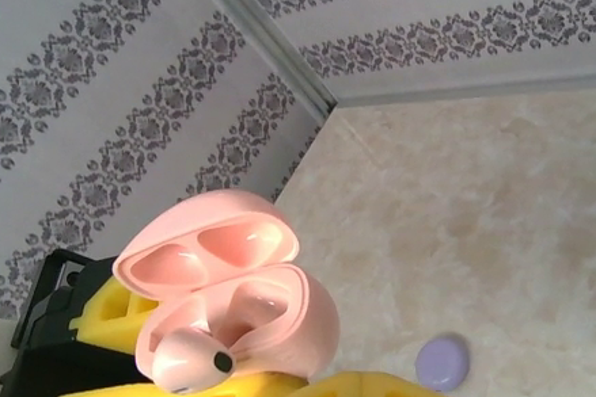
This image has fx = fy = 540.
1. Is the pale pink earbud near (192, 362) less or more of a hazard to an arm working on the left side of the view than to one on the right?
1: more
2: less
1: more
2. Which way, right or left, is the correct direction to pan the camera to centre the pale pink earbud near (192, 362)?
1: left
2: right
1: left
